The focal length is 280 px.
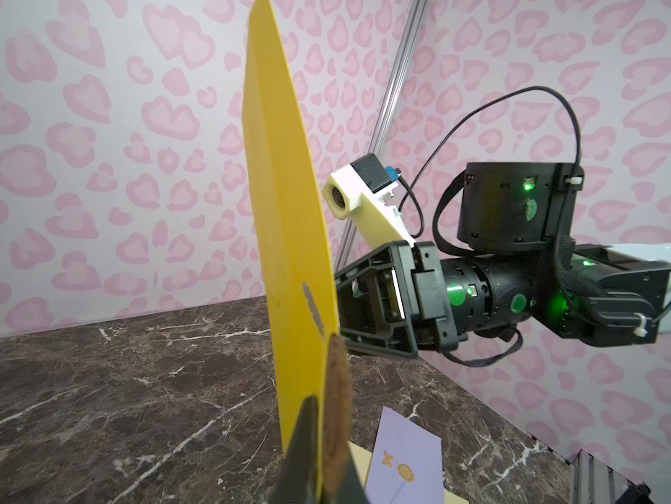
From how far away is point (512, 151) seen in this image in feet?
2.297

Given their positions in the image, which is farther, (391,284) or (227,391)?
(227,391)

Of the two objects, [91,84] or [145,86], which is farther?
[145,86]

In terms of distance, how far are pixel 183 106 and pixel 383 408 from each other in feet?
2.116

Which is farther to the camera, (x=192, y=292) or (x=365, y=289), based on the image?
(x=192, y=292)

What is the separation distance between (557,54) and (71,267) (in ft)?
3.436

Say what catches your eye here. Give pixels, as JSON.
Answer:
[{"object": "yellow envelope", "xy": [287, 218]}]

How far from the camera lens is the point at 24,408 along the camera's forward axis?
0.329m

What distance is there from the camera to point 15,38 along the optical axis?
0.337 meters

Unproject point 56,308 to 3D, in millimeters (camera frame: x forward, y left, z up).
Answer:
(466, 491, -94)

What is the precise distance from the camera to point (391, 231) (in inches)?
8.26

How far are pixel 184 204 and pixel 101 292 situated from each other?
0.712ft

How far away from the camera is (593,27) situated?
1.985 ft

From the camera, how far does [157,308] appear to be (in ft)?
1.975

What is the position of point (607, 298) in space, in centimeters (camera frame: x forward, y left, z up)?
(20.0, -18.1, -2.9)

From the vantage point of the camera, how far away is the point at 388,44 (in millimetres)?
803

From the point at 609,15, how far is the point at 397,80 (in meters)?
0.437

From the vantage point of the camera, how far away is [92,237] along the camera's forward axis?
0.468 meters
